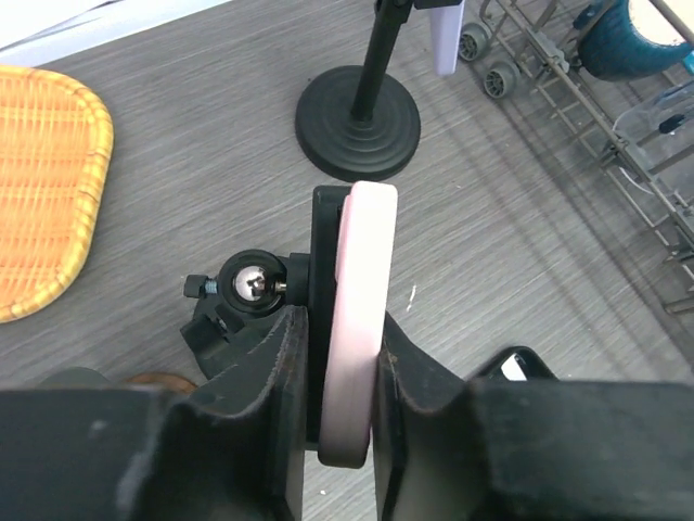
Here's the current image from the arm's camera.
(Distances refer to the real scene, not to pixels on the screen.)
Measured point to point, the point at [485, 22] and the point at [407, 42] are 74 millimetres apart.
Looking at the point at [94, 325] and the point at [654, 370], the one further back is the point at [654, 370].
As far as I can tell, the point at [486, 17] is 392 millimetres from the camera.
